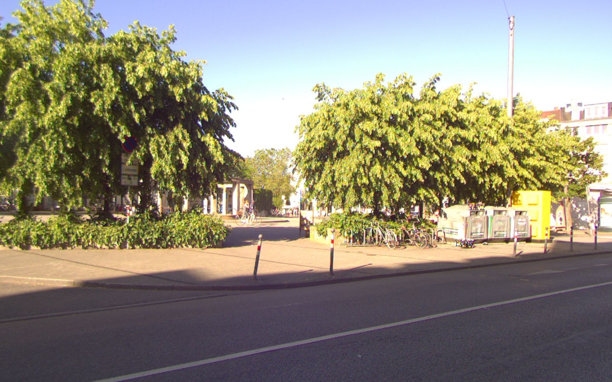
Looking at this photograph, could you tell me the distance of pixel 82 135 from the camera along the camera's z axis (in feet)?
39.5

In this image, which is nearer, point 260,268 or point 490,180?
point 260,268

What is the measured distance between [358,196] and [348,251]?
13.1 feet

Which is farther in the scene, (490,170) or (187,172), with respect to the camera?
(490,170)

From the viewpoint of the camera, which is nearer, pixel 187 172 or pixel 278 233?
pixel 187 172

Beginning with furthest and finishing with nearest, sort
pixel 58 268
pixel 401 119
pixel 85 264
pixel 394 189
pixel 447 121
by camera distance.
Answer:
1. pixel 447 121
2. pixel 401 119
3. pixel 394 189
4. pixel 85 264
5. pixel 58 268

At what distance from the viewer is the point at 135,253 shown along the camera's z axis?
37.3 ft

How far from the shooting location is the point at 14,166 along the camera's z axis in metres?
11.5

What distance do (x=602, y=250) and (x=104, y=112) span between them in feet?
61.9

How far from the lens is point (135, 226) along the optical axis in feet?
42.8

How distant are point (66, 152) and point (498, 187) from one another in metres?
18.7

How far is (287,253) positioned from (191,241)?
3.78 meters

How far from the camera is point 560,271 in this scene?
10.7 metres

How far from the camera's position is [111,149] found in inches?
506

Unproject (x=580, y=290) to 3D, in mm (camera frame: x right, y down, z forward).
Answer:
(5042, 1780, 7754)

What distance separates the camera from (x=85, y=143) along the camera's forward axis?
1193 centimetres

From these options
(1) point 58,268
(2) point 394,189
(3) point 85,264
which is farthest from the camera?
(2) point 394,189

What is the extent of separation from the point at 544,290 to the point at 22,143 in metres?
14.5

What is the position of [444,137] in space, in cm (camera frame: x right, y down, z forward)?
(589, -221, 1771)

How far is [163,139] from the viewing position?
42.1ft

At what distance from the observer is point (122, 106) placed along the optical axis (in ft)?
41.0

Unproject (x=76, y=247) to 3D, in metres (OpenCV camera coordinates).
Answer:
(-7.38, 1.74, 12.33)

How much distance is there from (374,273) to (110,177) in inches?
354
